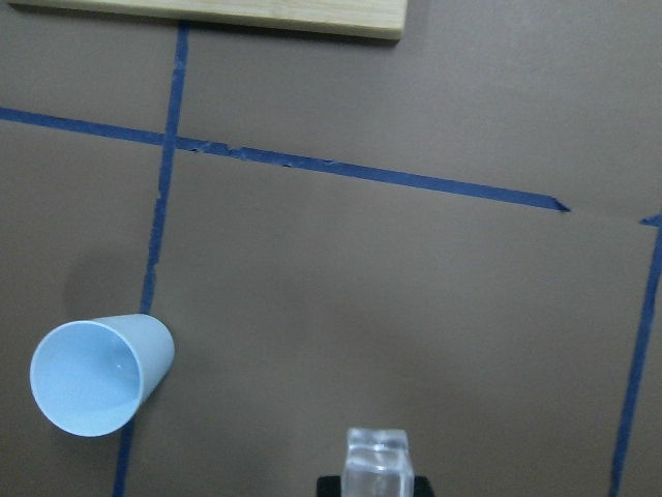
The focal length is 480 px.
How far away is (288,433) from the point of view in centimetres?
39.2

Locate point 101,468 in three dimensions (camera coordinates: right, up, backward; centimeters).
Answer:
(-19.5, -18.7, -40.3)

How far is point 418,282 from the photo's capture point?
14.95 inches

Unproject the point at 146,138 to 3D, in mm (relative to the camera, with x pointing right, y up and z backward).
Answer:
(-152, 89, -390)

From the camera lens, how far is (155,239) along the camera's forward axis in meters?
0.393

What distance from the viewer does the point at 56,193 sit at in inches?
15.64

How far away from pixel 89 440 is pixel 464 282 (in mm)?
339

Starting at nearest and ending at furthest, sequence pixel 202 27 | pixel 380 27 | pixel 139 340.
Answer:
pixel 139 340, pixel 380 27, pixel 202 27

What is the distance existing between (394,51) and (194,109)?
0.542ft

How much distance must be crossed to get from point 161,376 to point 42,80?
0.859 feet

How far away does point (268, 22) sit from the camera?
37.0cm

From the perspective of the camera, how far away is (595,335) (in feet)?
1.220

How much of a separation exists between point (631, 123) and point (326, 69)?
0.238 metres

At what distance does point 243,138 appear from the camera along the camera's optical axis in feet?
1.262

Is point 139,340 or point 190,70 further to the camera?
point 190,70

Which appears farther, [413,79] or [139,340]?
[413,79]

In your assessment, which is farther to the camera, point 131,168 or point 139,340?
point 131,168

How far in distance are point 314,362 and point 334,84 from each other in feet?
0.732

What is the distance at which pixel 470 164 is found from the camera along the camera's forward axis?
0.373m

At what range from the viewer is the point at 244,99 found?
383mm

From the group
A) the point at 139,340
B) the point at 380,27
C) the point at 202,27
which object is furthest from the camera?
the point at 202,27

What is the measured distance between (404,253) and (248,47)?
0.206m

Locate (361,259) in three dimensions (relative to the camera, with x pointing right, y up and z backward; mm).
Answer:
(23, -10, -382)
